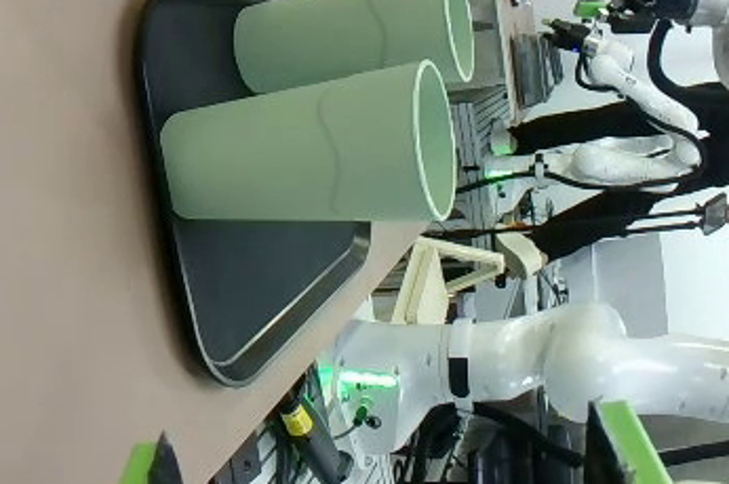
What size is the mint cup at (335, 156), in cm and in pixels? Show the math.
Real span ≈ 16.4 cm
Edge pixels: (169, 184), (454, 137)
Span in pixels = √((454 − 169)² + (184 − 137)²) = 289 px
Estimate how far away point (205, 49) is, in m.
0.476
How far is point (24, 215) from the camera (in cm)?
31.0
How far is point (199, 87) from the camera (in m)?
0.464
